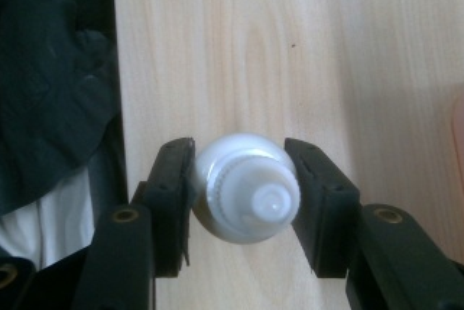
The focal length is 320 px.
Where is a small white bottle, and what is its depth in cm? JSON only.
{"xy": [249, 191], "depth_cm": 7.4}
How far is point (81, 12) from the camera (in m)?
0.302
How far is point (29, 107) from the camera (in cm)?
24.3
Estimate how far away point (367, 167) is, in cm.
14.3
